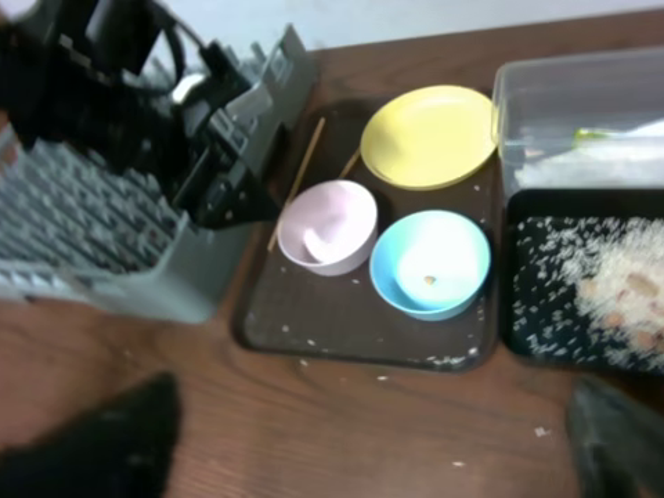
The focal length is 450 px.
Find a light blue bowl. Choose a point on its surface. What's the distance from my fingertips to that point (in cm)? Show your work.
Where the fingertips would meet: at (366, 411), depth ≈ 9.5 cm
Light blue bowl: at (432, 255), depth ≈ 49.2 cm
Ahead = object depth - fingertip depth = 49.2 - 9.5 = 39.7 cm
Right of the fingertips ≈ 7.1 cm
Down from the fingertips ≈ -2.5 cm
Distance = sqrt(ahead^2 + right^2 + down^2) = sqrt(39.7^2 + 7.1^2 + (-2.5)^2) = 40.4 cm
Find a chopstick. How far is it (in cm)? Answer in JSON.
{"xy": [318, 130], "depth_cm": 68.1}
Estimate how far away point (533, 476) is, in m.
0.364
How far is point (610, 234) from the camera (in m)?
0.456
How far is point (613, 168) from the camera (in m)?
0.455
